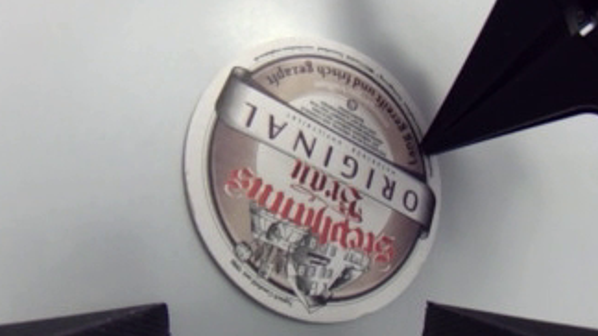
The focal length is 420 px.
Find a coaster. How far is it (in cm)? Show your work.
Pixel: (310, 198)
Endpoints: (263, 46), (354, 318)
Size in pixels = sqrt((354 - 263)^2 + (318 - 46)^2) = 287 px
True size ≈ 10.0 cm
Distance from the camera = focal length * true size / size in pixels = 420 * 10.0 / 287 = 14.6 cm
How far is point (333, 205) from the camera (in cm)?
14.4
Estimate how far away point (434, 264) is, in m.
0.161
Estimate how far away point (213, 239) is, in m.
0.125
